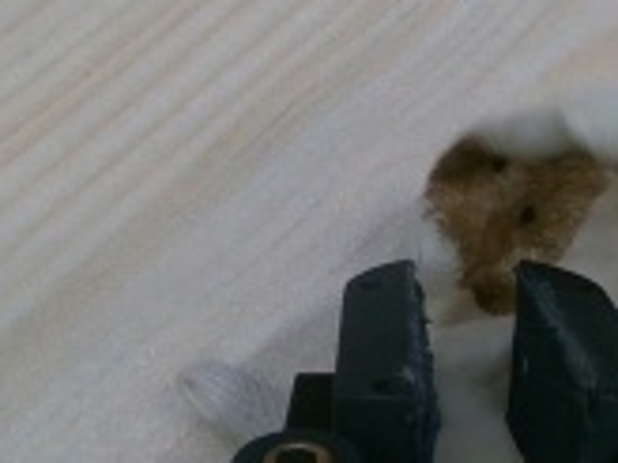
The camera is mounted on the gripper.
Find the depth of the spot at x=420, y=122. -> I'd estimate 5.1 inches.
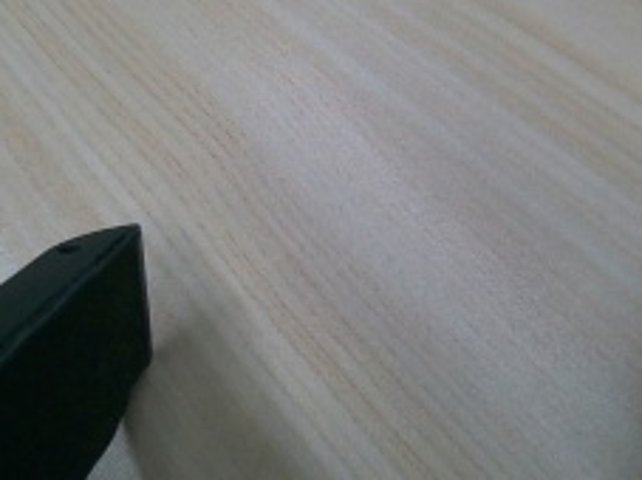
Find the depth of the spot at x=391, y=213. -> I'd estimate 4.3 inches.
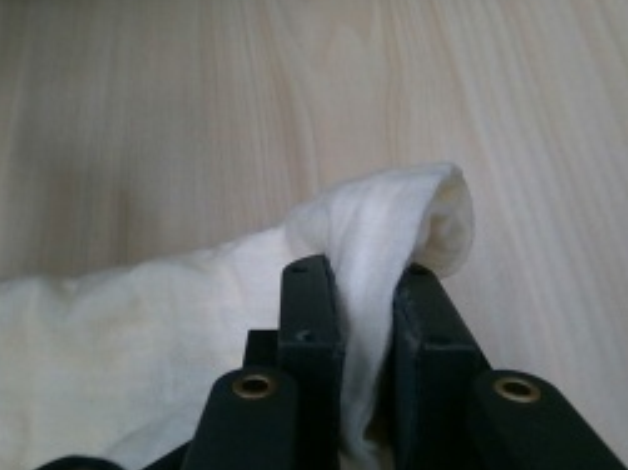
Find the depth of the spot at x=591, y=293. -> I'd estimate 6.8 inches.
